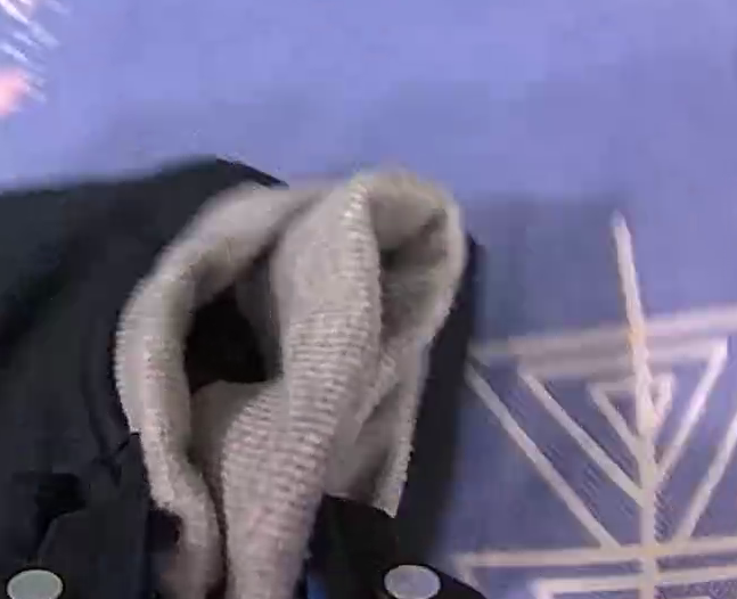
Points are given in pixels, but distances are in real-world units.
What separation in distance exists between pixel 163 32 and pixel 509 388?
0.22m

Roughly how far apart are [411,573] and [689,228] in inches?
5.47

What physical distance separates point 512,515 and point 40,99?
296 millimetres

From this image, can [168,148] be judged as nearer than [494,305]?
No

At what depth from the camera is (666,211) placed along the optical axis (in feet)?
0.60

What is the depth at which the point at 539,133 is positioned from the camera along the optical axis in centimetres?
20.8

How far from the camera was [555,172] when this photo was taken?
0.20 meters

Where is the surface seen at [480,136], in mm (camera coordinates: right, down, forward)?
(36, -50, 216)

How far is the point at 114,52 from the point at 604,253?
0.24 metres

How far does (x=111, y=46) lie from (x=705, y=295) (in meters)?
0.28

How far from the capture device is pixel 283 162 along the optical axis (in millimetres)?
243

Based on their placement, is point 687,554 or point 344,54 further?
point 344,54

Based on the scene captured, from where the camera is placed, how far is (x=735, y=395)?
159 millimetres

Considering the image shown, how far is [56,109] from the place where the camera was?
0.31 meters

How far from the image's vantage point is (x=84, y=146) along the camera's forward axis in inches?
11.51

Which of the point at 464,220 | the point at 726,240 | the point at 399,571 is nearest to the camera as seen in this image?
the point at 399,571

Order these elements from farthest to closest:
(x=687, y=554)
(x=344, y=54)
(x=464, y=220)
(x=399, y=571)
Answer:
1. (x=344, y=54)
2. (x=464, y=220)
3. (x=687, y=554)
4. (x=399, y=571)

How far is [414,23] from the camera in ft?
0.80

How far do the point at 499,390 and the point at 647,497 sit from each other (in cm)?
4.9

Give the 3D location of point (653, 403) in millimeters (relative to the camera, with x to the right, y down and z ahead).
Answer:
(73, 26, 167)

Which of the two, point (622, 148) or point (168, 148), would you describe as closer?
point (622, 148)

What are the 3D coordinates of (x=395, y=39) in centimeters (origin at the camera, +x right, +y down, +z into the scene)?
(1.2, -9.3, 24.3)

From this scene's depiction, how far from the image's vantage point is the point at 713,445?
0.16m
